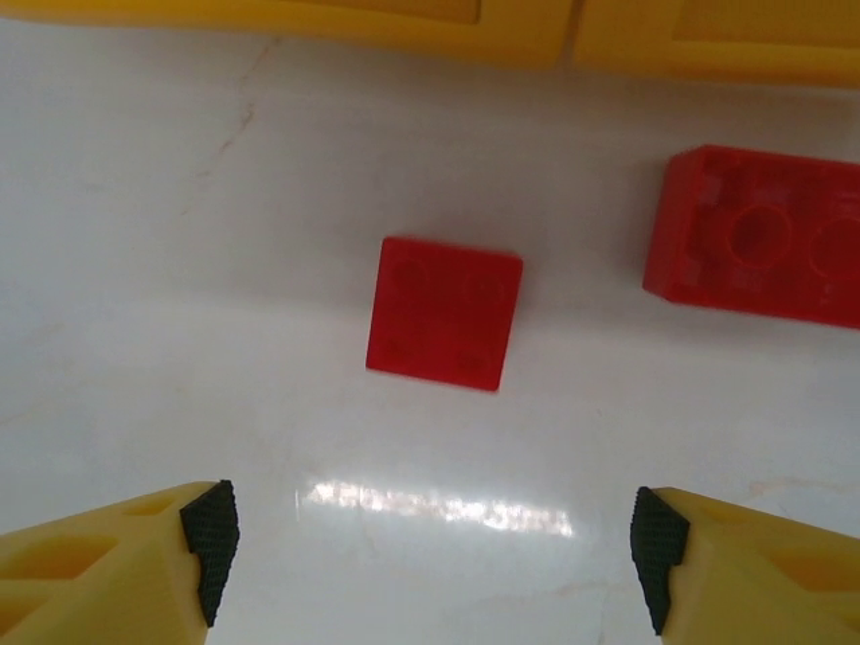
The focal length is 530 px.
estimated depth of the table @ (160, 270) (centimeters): 14.4
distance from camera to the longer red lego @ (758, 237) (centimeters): 10.6
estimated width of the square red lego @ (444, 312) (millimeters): 31
